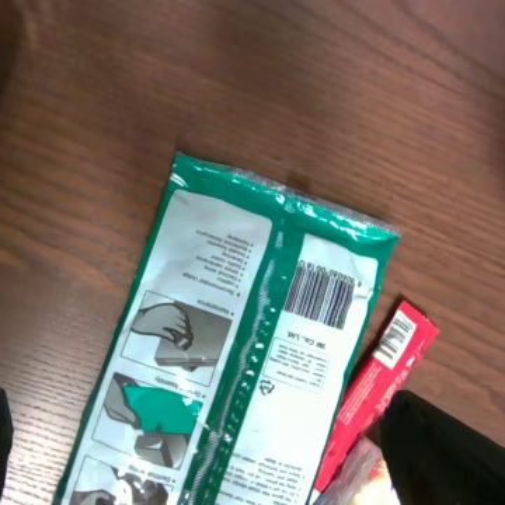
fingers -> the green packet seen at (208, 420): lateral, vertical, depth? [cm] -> right by 1 / down by 12 / forward by 11
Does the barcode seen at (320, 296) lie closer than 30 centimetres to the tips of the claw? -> Yes
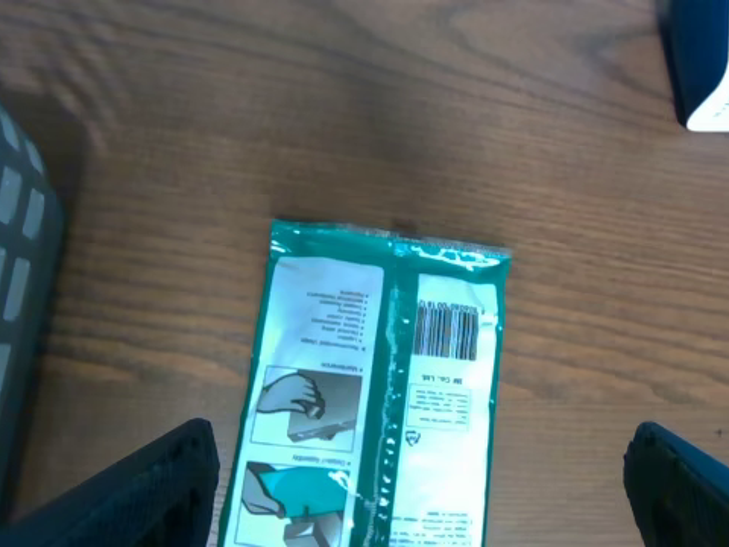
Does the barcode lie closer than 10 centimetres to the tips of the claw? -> No
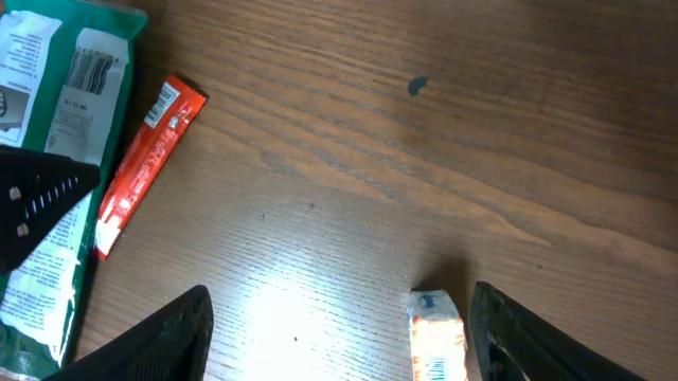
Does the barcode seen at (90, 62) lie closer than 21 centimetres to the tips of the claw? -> No
